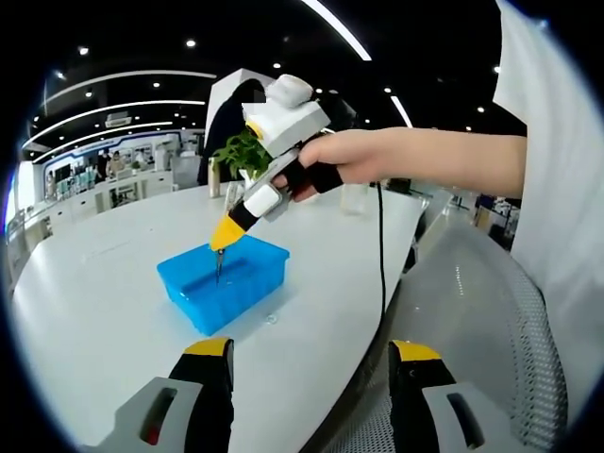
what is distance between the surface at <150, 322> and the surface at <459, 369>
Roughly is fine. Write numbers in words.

thirty-five centimetres

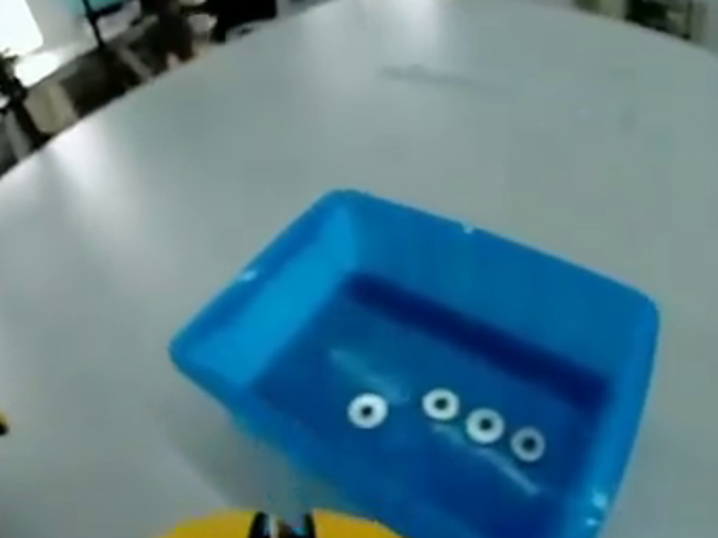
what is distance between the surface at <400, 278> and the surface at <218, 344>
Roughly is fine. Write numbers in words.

ten centimetres

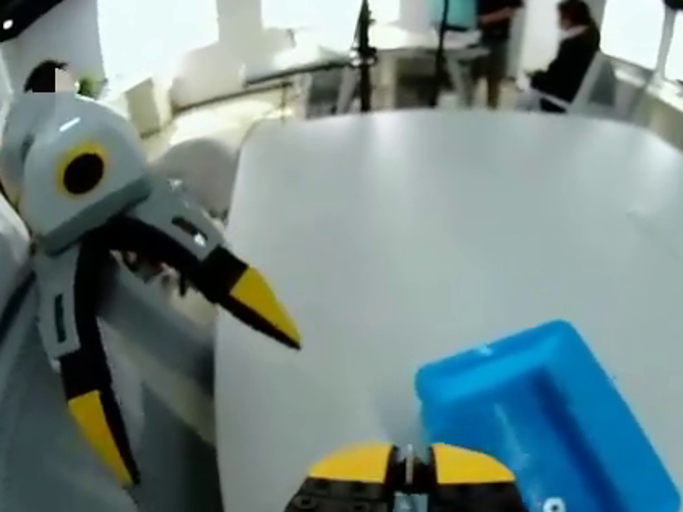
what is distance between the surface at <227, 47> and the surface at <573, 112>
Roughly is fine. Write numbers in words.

three hundred seventy-five centimetres

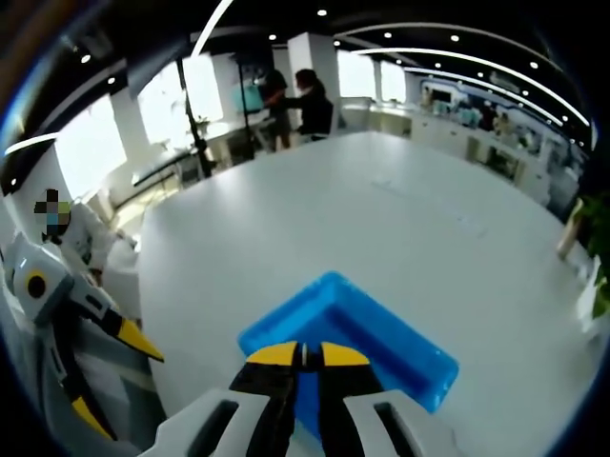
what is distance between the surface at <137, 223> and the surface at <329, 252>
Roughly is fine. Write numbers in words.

two hundred ninety-four centimetres

